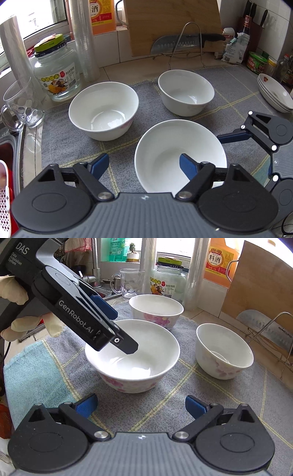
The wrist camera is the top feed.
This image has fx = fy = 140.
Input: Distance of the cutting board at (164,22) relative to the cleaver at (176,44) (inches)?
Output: 2.7 inches or so.
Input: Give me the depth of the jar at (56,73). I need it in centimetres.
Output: I'd estimate 22.3 centimetres.
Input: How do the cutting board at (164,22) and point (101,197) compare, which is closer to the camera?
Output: Point (101,197) is closer to the camera.
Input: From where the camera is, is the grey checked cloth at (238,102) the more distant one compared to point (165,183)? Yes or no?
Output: Yes.
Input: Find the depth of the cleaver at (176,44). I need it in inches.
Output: Approximately 12.4 inches.
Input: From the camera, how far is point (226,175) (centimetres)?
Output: It's 7.9 centimetres away.
